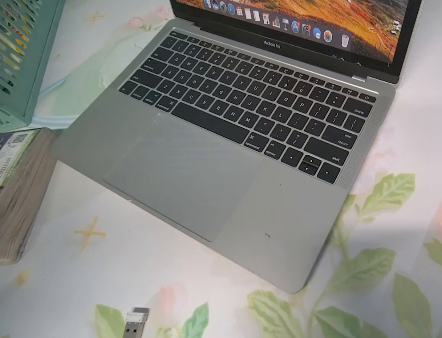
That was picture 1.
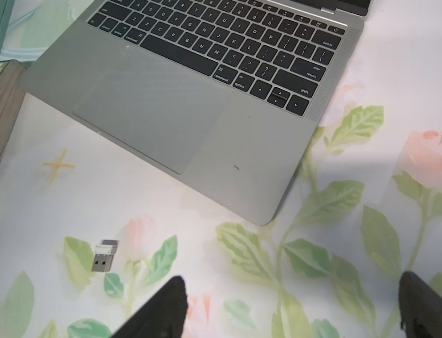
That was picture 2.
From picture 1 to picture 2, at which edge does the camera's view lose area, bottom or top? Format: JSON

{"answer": "top"}

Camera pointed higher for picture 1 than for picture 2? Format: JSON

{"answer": "yes"}

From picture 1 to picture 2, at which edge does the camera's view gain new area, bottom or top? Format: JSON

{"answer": "bottom"}

